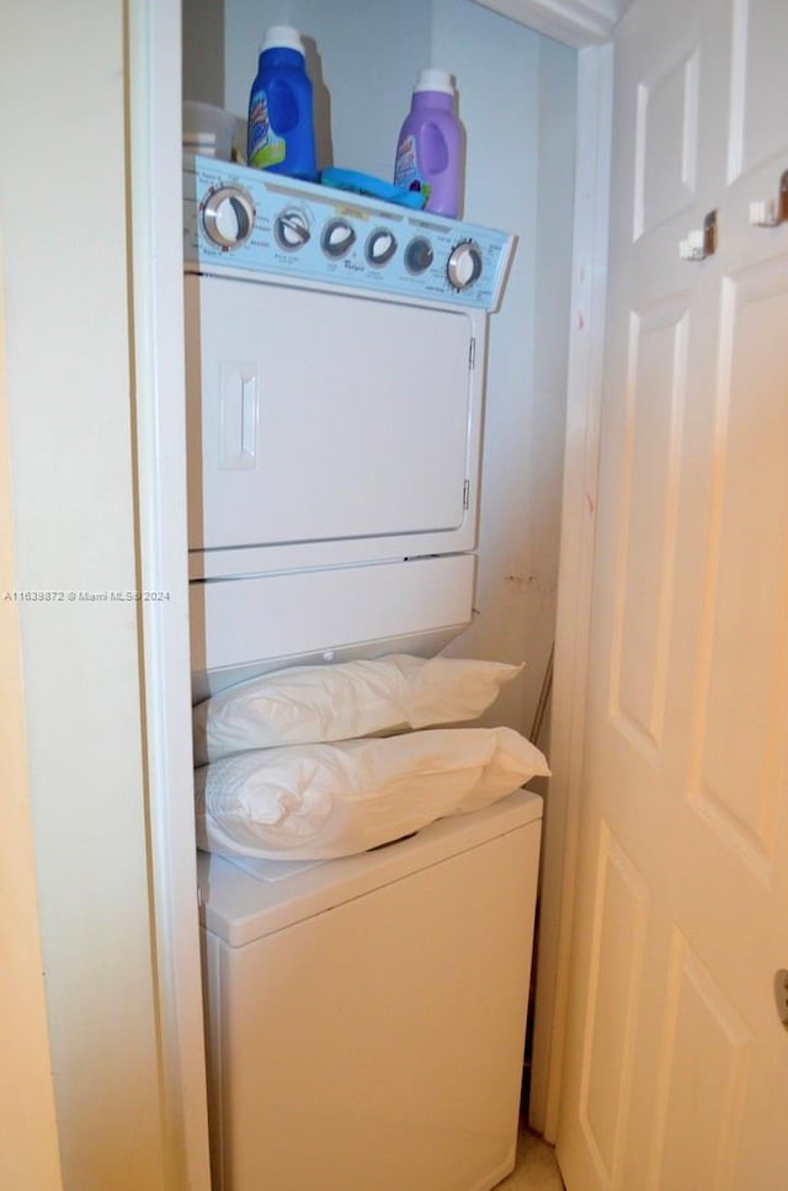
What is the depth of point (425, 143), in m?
1.51
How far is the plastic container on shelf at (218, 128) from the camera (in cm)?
121.0
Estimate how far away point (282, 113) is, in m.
1.31
